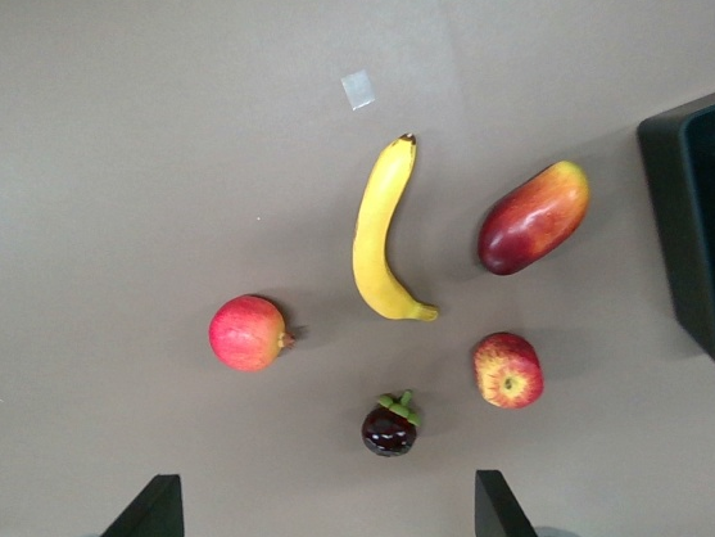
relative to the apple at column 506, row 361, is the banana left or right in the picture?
Left

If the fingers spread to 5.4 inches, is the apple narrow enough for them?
Yes

